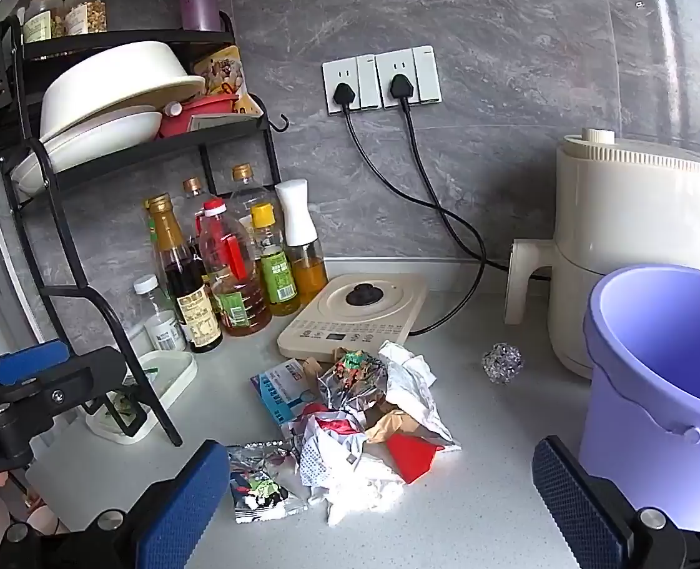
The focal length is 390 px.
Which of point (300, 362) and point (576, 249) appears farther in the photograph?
point (300, 362)

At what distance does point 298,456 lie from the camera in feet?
0.99

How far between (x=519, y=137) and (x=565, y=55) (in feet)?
0.48

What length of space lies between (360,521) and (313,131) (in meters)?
0.56

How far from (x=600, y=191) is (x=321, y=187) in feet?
1.49

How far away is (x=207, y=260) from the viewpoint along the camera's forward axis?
0.56m

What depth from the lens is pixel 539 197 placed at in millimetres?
507

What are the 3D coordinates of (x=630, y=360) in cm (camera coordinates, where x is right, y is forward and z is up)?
(14.6, 15.8, -3.6)

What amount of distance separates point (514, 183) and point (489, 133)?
0.271ft

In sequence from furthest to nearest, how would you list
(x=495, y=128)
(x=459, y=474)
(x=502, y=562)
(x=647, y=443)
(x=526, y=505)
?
1. (x=495, y=128)
2. (x=459, y=474)
3. (x=526, y=505)
4. (x=502, y=562)
5. (x=647, y=443)

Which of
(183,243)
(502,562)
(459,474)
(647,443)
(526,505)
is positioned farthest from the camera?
(183,243)

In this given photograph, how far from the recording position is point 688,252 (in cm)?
25.0

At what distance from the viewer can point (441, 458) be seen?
1.050 ft

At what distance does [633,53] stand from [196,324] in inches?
29.74

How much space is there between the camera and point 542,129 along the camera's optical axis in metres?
0.46

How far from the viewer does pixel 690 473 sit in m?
0.13

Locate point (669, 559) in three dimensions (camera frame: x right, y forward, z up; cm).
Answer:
(5.9, 3.8, -4.9)

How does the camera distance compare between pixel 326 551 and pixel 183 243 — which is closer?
pixel 326 551

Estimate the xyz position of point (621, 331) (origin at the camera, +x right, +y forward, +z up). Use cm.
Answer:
(22.2, 25.6, -3.3)

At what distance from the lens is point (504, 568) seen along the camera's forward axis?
0.21 m

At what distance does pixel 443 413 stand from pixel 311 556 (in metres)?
0.20

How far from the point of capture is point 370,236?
0.65m

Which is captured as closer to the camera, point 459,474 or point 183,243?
point 459,474
